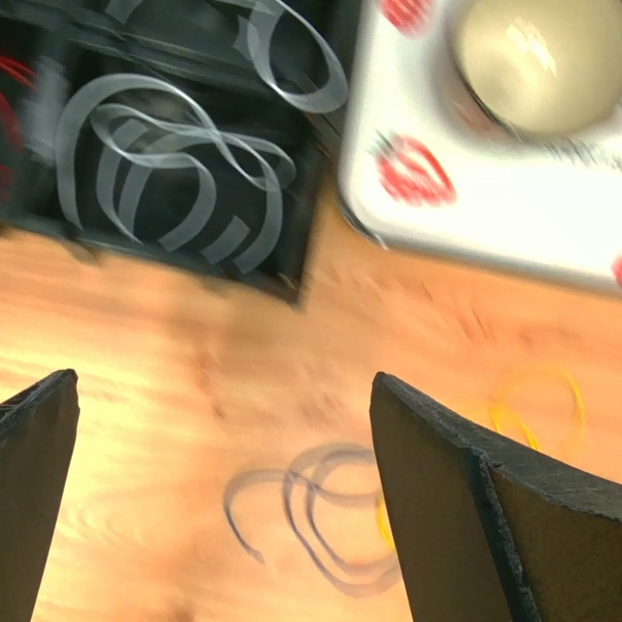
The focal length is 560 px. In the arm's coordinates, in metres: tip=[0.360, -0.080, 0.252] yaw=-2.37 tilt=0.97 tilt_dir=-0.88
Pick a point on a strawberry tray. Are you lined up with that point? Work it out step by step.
Strawberry tray: at (548, 210)
Where the gripper would land if it went straight down: (187, 376)
Error right in the image ≈ 0.270 m
Error up in the image ≈ 0.127 m
Image right, in the arm's axes = (cos(yaw), sin(yaw)) = (cos(-2.37), sin(-2.37)) = (-0.717, -0.697)
Image up, in the arm's axes = (-sin(yaw), cos(yaw)) = (0.697, -0.717)
Move = error right × image right + error up × image up = 0.270 × (-0.717, -0.697) + 0.127 × (0.697, -0.717) = (-0.105, -0.279) m
Target = tip + move = (0.360, -0.080) + (-0.105, -0.279) = (0.255, -0.359) m
Distance to move = √((-0.105)² + (-0.279)²) = 0.298 m
Lined up (within 0.02 m)? 0.298 ≥ 0.02, so no
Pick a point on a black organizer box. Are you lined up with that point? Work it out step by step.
Black organizer box: at (71, 37)
Where the gripper would land if it went straight down: (187, 376)
Error right in the image ≈ -0.070 m
Error up in the image ≈ 0.189 m
Image right, in the arm's axes = (cos(yaw), sin(yaw)) = (cos(-2.37), sin(-2.37)) = (-0.717, -0.697)
Image up, in the arm's axes = (-sin(yaw), cos(yaw)) = (0.697, -0.717)
Move = error right × image right + error up × image up = -0.070 × (-0.717, -0.697) + 0.189 × (0.697, -0.717) = (0.182, -0.087) m
Target = tip + move = (0.360, -0.080) + (0.182, -0.087) = (0.542, -0.167) m
Distance to move = √(0.182² + (-0.087)²) = 0.202 m
Lined up (within 0.02 m)? 0.202 ≥ 0.02, so no
